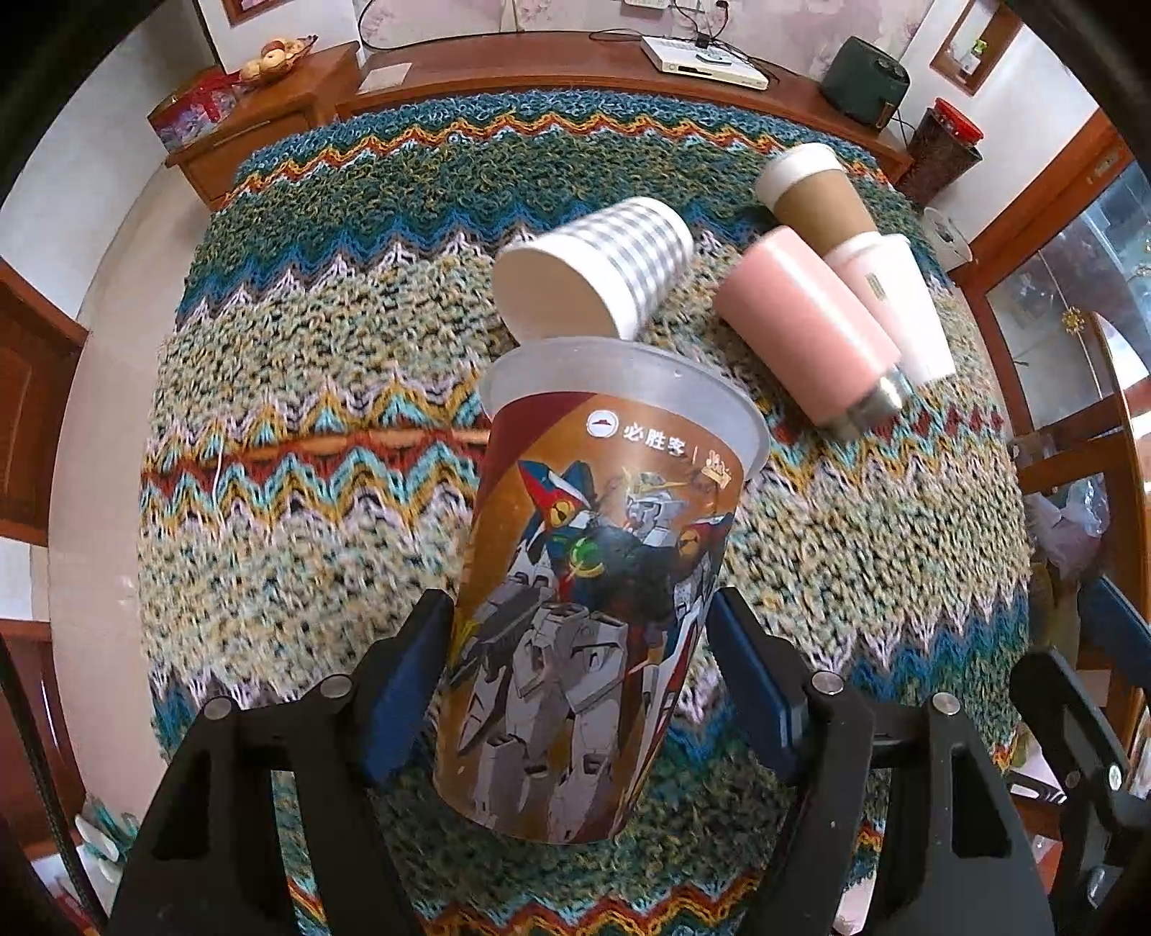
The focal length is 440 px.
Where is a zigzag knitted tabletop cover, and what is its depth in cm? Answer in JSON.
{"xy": [314, 456], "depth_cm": 19.9}
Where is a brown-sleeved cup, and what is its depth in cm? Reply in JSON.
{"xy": [805, 186], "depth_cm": 20.4}
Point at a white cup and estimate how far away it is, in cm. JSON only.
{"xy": [881, 271], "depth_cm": 18.4}
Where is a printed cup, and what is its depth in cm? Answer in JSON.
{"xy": [621, 456], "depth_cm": 9.2}
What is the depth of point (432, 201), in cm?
23.7
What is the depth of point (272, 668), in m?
0.17
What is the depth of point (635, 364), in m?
0.10
